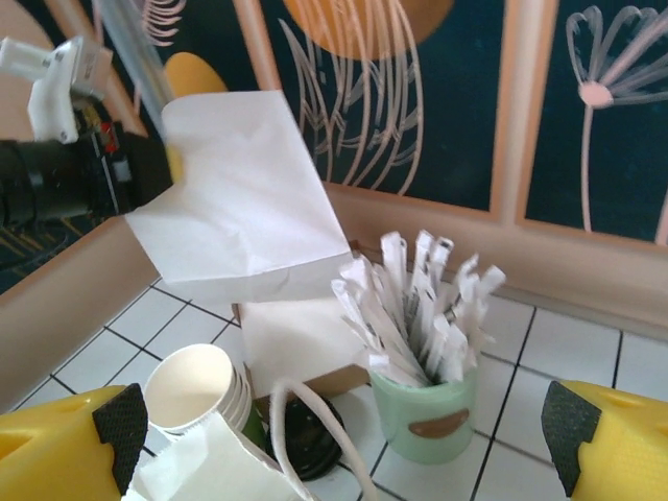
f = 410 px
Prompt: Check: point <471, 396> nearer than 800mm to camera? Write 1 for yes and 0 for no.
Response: 1

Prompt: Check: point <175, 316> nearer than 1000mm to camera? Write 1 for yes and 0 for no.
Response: 1

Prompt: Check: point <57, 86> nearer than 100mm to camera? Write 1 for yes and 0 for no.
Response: 0

